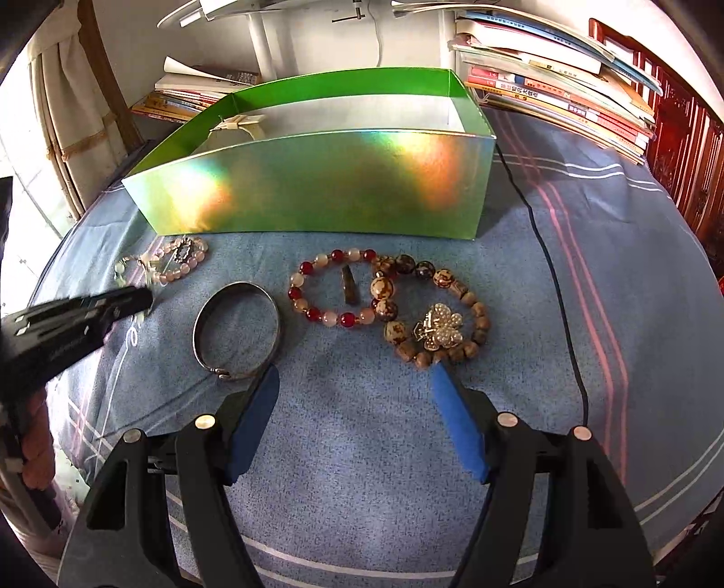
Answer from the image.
- Is the separation between the surface at (173, 104) and the camera under 800 millimeters?
- Yes
- How much further from the camera does the surface at (402, 258) appear to be than the surface at (273, 515), in millimetres? No need to be exact.
- 64 millimeters
- Are the camera and the surface at (396, 336) separated by more than 300 millimeters?
- No
